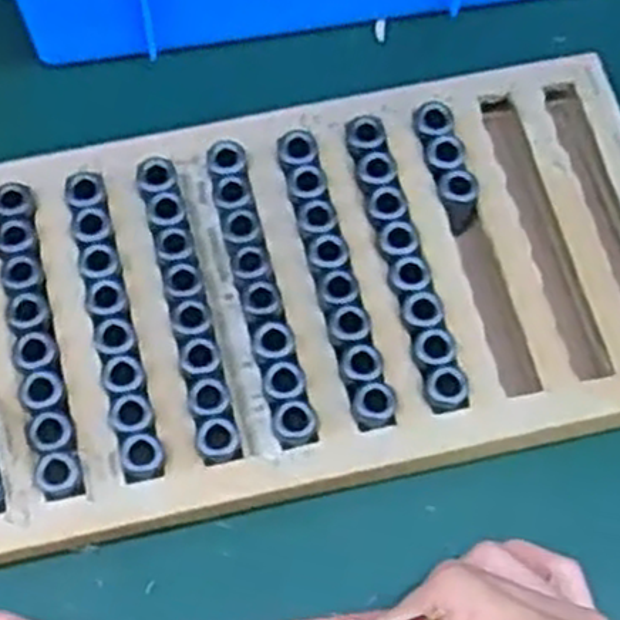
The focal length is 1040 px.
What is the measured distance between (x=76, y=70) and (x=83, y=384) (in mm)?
183

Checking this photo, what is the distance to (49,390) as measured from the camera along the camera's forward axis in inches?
16.40

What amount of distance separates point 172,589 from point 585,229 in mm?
235

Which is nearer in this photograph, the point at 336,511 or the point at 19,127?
the point at 336,511

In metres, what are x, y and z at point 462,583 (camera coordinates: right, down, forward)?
(0.052, 0.093, 0.345)

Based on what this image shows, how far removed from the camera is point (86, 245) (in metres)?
0.448

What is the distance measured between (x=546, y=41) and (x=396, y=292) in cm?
18.0

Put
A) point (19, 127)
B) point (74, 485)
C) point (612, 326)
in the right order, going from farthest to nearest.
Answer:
1. point (19, 127)
2. point (612, 326)
3. point (74, 485)

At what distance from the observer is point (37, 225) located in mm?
452

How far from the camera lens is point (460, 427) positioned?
0.419m

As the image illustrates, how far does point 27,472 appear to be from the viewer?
403mm

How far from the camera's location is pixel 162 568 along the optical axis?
41.2 centimetres

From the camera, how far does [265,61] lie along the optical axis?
1.748 feet

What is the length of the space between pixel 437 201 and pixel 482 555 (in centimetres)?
15.9

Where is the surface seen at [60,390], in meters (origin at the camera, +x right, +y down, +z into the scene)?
(-0.100, 0.032, 0.417)

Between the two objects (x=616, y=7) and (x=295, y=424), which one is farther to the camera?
(x=616, y=7)

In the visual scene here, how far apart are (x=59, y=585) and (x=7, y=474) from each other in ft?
0.164

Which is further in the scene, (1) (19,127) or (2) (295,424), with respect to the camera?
(1) (19,127)

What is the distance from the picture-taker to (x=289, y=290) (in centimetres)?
44.4

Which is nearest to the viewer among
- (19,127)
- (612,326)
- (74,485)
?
(74,485)

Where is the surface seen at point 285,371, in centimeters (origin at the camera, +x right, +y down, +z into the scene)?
(-1.0, 2.5, 41.8)

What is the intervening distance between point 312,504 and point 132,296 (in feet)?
0.379

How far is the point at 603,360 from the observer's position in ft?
1.433
